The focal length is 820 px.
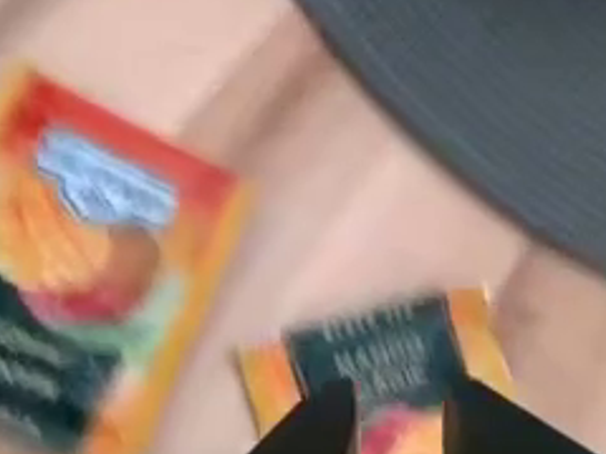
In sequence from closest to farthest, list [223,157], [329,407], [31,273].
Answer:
[329,407], [31,273], [223,157]

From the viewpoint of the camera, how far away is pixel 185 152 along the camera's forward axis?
0.201m

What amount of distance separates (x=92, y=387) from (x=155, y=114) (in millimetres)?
70

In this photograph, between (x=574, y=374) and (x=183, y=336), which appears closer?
(x=183, y=336)

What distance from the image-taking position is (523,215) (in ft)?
0.745

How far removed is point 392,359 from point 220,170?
63 mm

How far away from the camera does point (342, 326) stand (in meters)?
0.200

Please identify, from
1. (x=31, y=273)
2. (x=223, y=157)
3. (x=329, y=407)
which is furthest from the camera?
(x=223, y=157)

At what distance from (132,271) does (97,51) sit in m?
0.059

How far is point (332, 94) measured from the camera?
22.5 cm

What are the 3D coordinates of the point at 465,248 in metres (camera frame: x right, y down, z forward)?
(0.044, 0.006, 0.221)

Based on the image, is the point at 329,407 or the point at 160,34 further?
the point at 160,34

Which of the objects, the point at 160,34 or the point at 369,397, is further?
the point at 160,34

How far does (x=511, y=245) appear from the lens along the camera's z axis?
0.740ft

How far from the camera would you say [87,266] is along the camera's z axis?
18.5 centimetres

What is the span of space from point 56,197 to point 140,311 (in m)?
0.032

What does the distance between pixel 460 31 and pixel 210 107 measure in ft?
0.266

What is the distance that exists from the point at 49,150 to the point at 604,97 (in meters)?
0.166

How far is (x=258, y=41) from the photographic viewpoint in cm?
22.4

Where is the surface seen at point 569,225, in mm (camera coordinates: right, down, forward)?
(76, 0, 231)

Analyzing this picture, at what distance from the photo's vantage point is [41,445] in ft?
0.566

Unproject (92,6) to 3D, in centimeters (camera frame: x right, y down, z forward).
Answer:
(-5.3, -5.6, 21.3)

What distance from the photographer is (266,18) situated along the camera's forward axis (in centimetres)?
22.7
